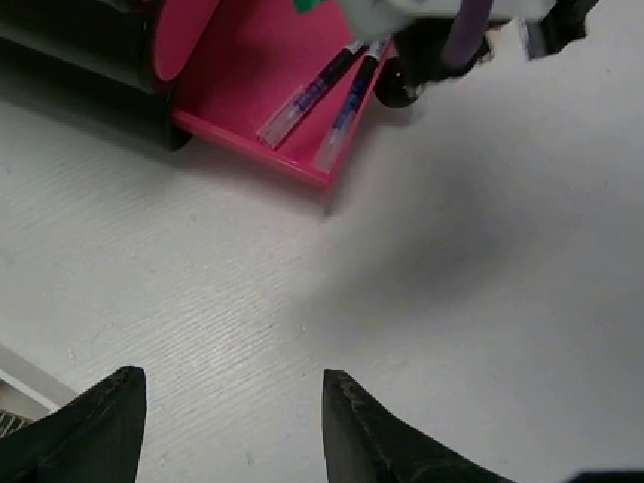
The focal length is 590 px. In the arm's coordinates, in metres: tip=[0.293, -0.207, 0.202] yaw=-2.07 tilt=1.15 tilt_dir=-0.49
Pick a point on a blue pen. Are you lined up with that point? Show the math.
Blue pen: pixel (333, 140)
Where the gripper would land if lowered vertically: (246, 434)
Error right in the image ≈ 0.052 m
Error up in the image ≈ 0.176 m
Image right, in the arm's axes = (cos(yaw), sin(yaw)) = (cos(-2.07), sin(-2.07)) = (-0.479, -0.878)
Image up, in the arm's axes = (-sin(yaw), cos(yaw)) = (0.878, -0.479)
Move = error right × image right + error up × image up = 0.052 × (-0.479, -0.878) + 0.176 × (0.878, -0.479) = (0.130, -0.130) m
Target = tip + move = (0.293, -0.207) + (0.130, -0.130) = (0.423, -0.337) m
Length of the move = √(0.130² + (-0.130)²) = 0.184 m
Lined up (within 0.02 m)? 0.184 ≥ 0.02, so no
